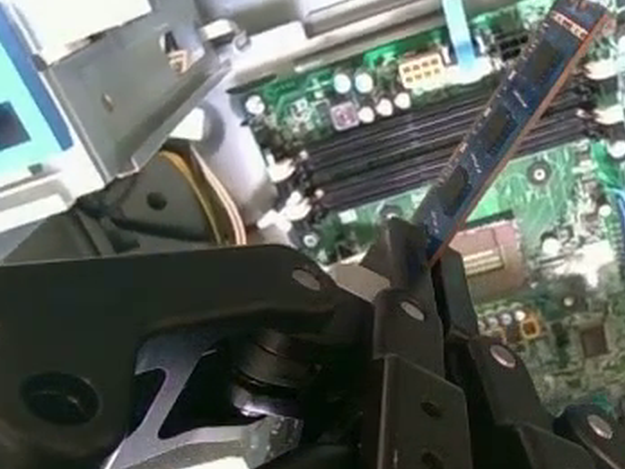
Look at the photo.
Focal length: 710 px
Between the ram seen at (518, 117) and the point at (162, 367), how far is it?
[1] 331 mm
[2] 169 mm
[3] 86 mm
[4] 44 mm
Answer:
[3]
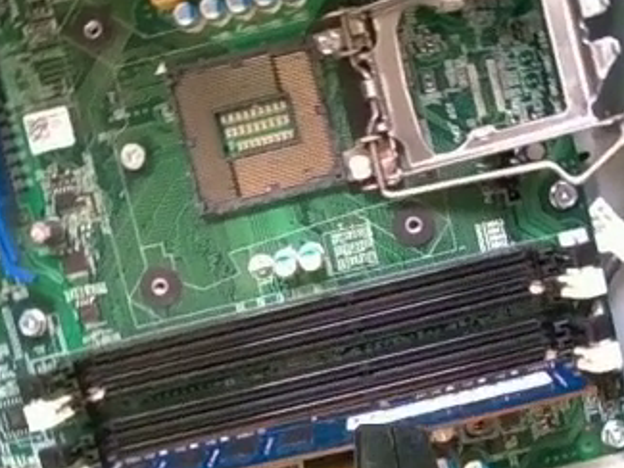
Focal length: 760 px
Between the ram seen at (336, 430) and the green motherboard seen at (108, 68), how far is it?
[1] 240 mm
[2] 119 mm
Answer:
[2]
